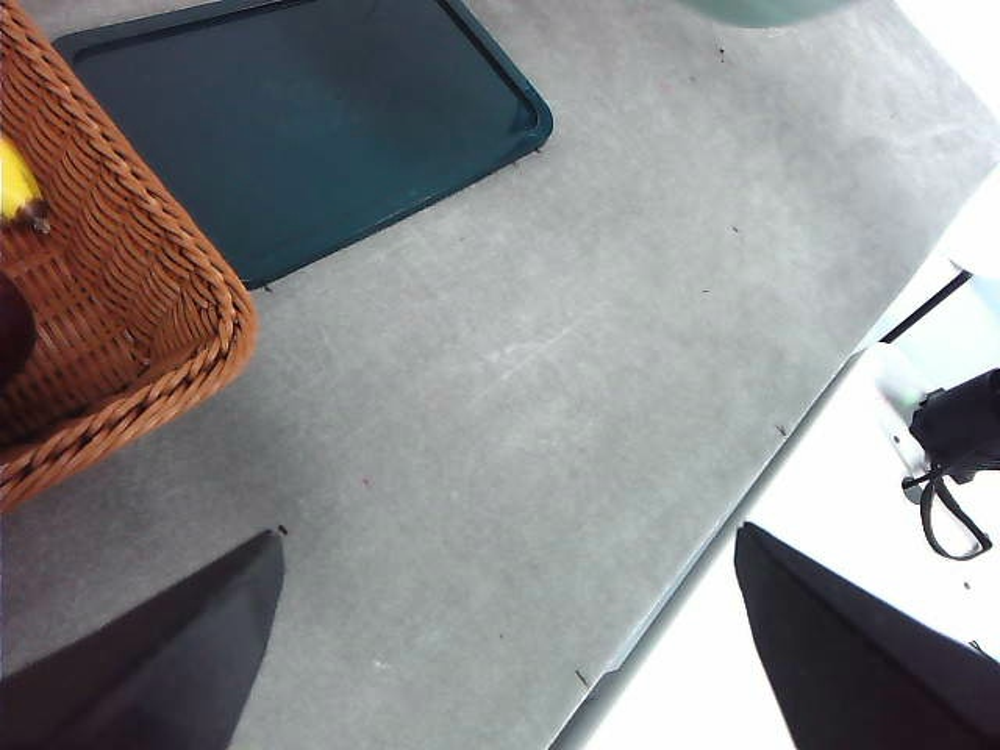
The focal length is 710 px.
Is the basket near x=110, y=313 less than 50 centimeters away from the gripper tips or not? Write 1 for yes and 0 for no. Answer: 1
